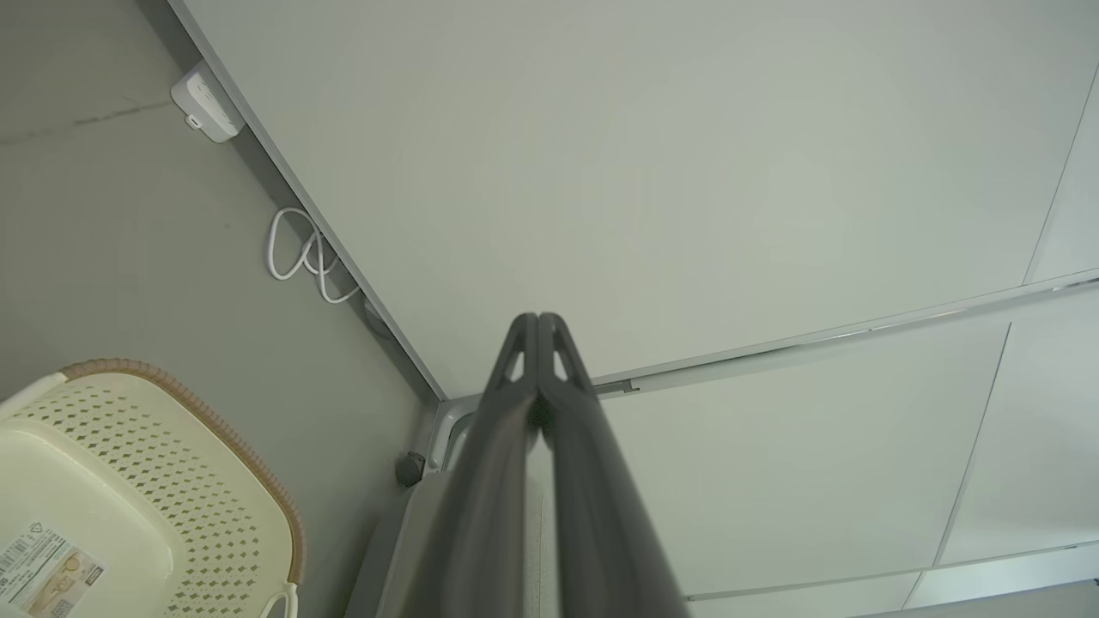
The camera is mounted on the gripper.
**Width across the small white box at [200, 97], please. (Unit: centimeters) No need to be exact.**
7 cm or so.

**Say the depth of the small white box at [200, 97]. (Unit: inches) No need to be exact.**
Maybe 23 in.

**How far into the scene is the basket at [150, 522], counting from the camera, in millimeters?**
Looks like 403 mm.

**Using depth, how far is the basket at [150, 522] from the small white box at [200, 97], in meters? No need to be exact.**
About 0.57 m.

